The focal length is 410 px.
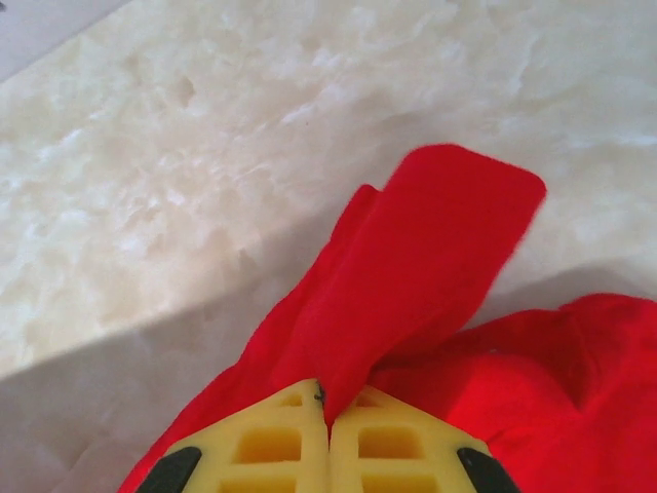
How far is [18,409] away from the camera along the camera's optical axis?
0.23 metres

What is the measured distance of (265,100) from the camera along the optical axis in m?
0.22

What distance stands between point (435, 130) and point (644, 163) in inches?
3.39

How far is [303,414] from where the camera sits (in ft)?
0.24

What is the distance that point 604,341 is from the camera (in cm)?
15.0

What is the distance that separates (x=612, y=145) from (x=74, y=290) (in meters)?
0.29

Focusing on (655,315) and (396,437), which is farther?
(655,315)

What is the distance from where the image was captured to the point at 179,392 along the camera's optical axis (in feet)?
0.68

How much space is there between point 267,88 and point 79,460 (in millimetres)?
227

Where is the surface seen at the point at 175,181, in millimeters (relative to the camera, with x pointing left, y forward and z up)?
(87, 228, 39)

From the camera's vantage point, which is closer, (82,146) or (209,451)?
(209,451)

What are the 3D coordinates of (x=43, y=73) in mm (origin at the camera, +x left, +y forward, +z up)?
(192, 270, 120)

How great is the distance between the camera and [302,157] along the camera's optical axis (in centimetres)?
20.8

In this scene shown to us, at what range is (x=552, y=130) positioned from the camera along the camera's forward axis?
176mm

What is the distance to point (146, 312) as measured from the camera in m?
0.22

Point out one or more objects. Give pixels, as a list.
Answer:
- red t-shirt (431,247)

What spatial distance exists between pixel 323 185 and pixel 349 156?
19 millimetres

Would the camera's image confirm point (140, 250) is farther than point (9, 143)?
No
